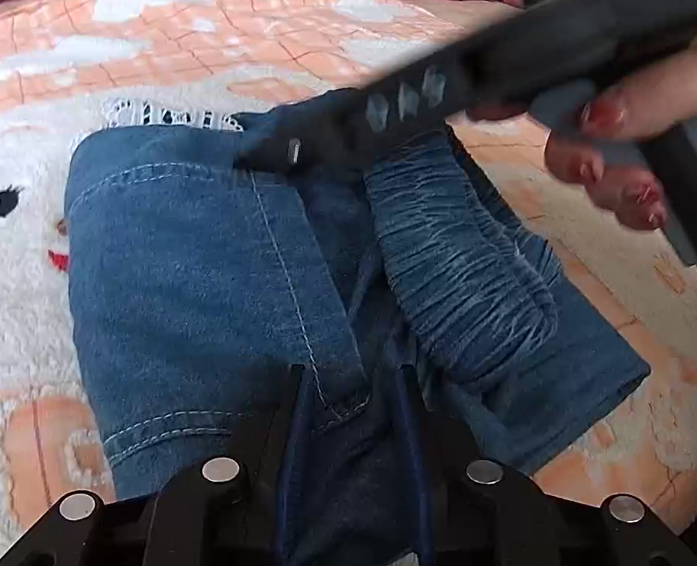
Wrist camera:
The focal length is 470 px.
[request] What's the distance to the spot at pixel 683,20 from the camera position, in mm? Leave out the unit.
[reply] 81
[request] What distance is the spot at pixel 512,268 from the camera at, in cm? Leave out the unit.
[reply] 13
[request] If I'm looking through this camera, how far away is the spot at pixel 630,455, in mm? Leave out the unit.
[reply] 156
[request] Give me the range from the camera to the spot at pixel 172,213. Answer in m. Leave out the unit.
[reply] 0.14
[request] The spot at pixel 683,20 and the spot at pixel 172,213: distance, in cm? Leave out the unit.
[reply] 16
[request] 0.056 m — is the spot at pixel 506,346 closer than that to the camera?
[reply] No.
